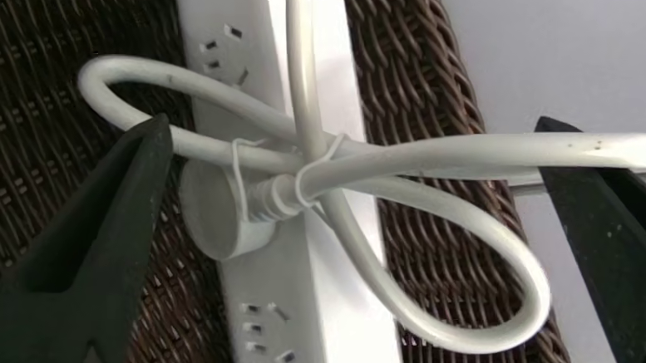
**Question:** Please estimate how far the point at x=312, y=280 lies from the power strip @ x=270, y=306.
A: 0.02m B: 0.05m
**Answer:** A

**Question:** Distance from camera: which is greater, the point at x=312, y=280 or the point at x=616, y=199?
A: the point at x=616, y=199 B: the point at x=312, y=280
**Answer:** B

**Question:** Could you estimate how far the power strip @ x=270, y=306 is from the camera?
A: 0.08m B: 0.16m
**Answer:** B

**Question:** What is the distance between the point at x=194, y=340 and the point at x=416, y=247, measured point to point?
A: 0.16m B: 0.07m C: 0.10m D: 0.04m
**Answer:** C

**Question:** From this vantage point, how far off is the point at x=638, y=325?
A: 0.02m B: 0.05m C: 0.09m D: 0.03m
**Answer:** C

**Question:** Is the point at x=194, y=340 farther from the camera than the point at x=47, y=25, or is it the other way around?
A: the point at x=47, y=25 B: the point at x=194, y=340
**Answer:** B

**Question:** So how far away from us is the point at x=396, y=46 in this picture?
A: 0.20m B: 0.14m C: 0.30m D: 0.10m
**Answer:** A

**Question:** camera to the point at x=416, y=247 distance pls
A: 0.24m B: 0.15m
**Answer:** A

